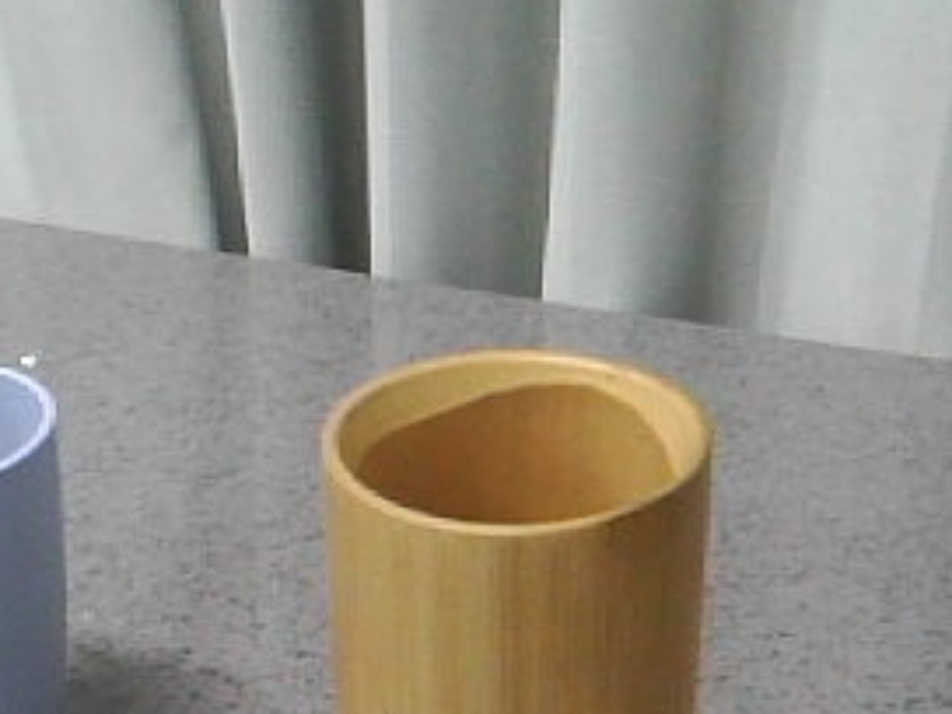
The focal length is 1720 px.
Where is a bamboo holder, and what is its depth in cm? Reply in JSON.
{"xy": [516, 495], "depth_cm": 39.6}
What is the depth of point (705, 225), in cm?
73.8
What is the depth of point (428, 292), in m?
0.762
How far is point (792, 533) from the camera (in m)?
0.569
